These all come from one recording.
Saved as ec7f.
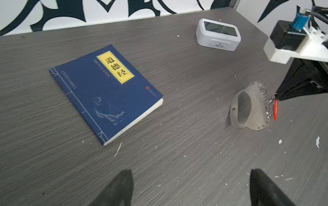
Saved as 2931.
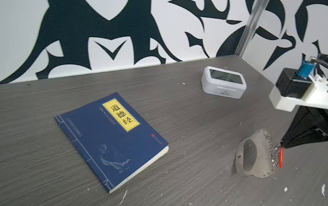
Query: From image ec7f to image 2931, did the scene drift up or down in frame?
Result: down
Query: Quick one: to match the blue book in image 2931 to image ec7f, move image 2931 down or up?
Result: up
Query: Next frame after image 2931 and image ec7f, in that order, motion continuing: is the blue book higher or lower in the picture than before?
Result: higher
